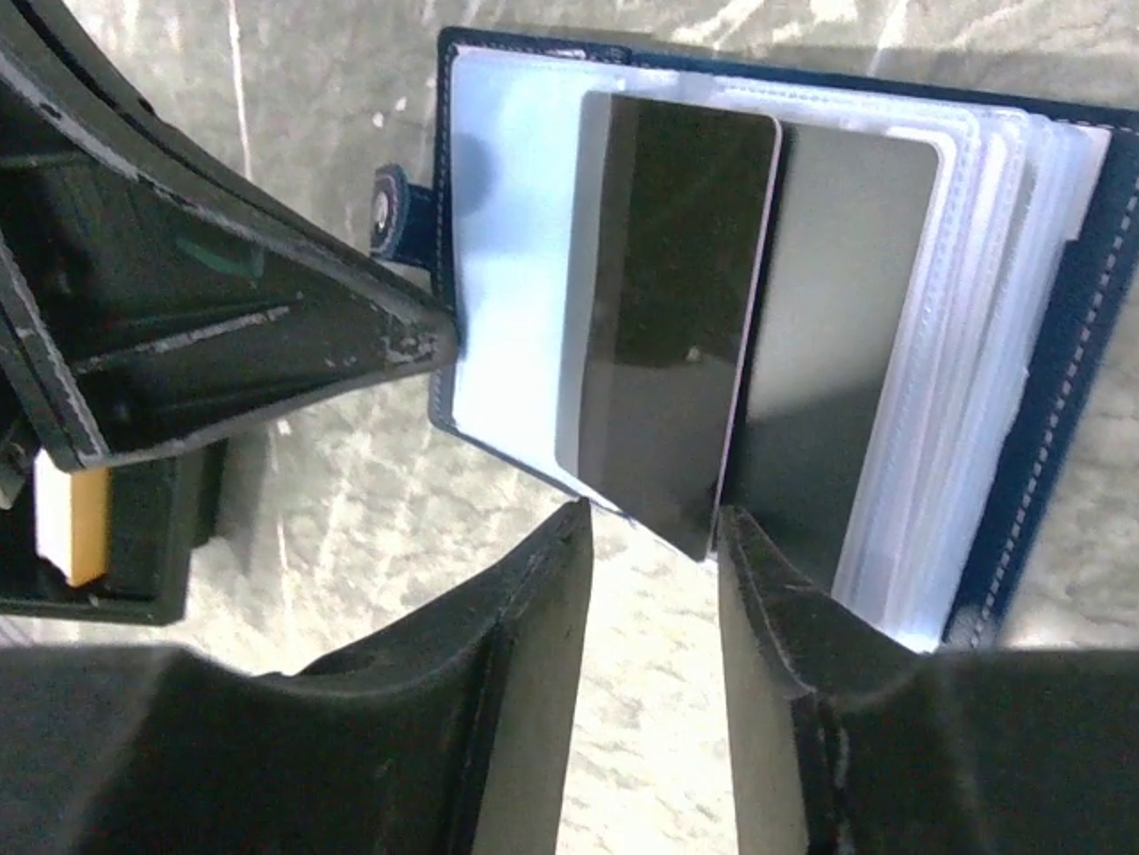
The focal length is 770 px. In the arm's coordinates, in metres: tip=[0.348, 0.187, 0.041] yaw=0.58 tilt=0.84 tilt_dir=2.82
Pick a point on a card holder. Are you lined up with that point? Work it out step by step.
Card holder: pixel (853, 105)
Spot straight below the gripper: (692, 500)
Error right in the picture ≈ 0.033 m
Error up in the picture ≈ 0.073 m
Picture right, in the arm's axes = (cos(yaw), sin(yaw)) = (cos(0.58), sin(0.58)) = (0.836, 0.548)
Picture up, in the arm's axes = (-sin(yaw), cos(yaw)) = (-0.548, 0.836)
Move = error right × picture right + error up × picture up = 0.033 × (0.836, 0.548) + 0.073 × (-0.548, 0.836) = (-0.012, 0.079) m
Target = tip + move = (0.348, 0.187) + (-0.012, 0.079) = (0.336, 0.266) m
Distance to move = √((-0.012)² + 0.079²) = 0.080 m
Lined up (within 0.02 m)? 0.080 ≥ 0.02, so no
